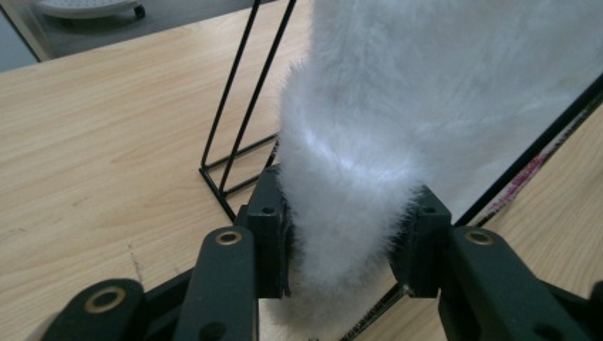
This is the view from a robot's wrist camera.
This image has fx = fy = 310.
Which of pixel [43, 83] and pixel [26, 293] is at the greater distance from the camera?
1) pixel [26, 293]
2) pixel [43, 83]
2
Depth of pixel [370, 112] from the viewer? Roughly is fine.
3 in
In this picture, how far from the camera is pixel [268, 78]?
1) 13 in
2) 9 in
1
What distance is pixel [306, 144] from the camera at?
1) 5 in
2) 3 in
2
